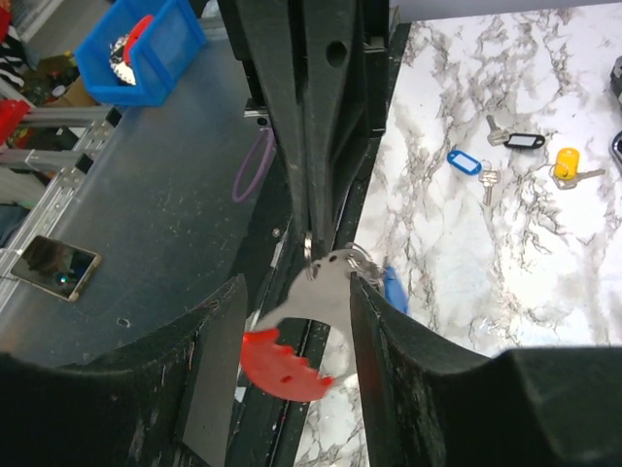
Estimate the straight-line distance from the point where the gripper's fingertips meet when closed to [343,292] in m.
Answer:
0.033

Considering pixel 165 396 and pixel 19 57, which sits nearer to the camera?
pixel 165 396

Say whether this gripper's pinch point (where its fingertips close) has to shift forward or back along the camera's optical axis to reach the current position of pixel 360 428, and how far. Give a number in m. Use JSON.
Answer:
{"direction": "forward", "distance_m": 0.228}

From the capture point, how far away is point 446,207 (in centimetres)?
46.6

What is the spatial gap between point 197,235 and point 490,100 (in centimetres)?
45.5

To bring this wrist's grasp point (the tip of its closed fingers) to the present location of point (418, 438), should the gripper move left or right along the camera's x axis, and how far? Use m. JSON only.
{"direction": "right", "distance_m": 0.023}

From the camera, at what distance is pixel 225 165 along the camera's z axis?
608 mm

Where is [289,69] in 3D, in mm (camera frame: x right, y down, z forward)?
(-10, -66, 152)

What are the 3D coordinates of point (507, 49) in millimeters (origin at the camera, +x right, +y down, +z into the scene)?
(289, -277, 561)

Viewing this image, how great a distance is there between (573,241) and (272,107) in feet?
1.277

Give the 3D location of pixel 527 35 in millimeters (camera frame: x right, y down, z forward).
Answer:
(319, -298, 563)

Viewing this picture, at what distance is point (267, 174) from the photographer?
57.3cm

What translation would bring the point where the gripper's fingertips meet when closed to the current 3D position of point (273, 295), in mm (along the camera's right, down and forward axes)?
(-44, 54, 326)

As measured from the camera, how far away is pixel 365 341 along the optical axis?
0.346 ft

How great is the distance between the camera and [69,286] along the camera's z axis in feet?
1.862

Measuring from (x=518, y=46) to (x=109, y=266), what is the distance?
696mm

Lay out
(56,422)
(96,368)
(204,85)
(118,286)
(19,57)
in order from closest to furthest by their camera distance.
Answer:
(56,422) → (96,368) → (118,286) → (204,85) → (19,57)

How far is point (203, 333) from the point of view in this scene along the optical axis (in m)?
0.091

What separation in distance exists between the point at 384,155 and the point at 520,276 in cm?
23.6

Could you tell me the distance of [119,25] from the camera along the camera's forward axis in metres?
0.767

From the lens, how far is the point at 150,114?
0.741 m

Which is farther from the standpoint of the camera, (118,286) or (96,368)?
(118,286)

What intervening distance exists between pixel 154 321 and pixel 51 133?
0.568 meters

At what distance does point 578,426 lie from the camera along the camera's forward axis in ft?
0.098

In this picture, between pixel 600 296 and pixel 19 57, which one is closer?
pixel 600 296

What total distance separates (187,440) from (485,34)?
2.259 ft

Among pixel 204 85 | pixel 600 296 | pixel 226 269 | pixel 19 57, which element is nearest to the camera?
pixel 600 296
